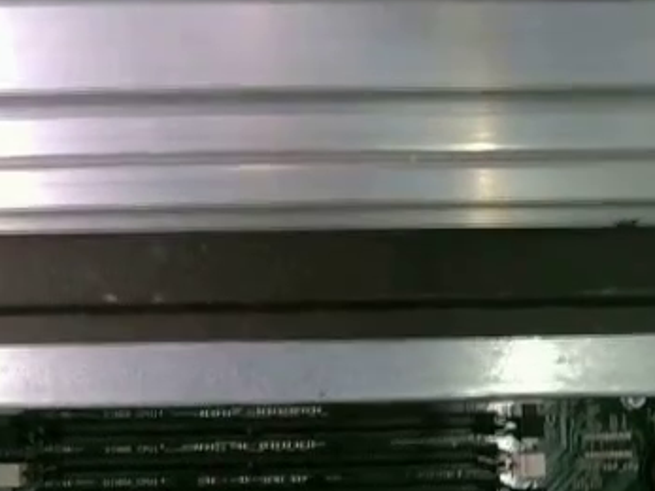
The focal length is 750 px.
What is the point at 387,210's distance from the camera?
0.873 ft

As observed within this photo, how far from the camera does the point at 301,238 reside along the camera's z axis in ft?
0.26

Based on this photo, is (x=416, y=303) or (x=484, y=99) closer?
(x=416, y=303)

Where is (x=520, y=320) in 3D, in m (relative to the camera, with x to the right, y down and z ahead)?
(0.020, 0.008, 0.082)

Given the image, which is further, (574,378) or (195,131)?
(195,131)

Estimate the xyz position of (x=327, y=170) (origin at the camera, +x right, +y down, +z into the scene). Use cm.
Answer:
(-0.1, -2.5, 26.5)

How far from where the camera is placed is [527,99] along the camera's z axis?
277 millimetres

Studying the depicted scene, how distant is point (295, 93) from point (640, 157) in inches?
4.87

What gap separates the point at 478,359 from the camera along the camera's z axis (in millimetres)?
81

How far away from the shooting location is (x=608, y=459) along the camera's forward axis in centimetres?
23.6

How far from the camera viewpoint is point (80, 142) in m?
0.25

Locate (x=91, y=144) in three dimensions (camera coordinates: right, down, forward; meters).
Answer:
(-0.081, -0.035, 0.254)

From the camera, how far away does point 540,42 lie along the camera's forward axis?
279 mm

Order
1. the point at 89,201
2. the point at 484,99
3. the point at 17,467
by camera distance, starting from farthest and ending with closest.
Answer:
1. the point at 484,99
2. the point at 89,201
3. the point at 17,467

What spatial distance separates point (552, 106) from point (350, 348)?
220 millimetres

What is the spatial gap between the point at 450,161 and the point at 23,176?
0.15 meters

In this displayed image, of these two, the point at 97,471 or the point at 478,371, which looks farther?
the point at 97,471

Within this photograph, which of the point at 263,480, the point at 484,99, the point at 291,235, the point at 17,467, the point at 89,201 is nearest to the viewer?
the point at 291,235

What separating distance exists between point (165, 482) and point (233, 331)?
15.5 centimetres

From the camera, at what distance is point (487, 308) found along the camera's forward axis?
8.2 centimetres

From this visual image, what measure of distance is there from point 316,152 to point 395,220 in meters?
0.04

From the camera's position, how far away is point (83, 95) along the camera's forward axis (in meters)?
0.26

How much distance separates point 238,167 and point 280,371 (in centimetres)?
19.0
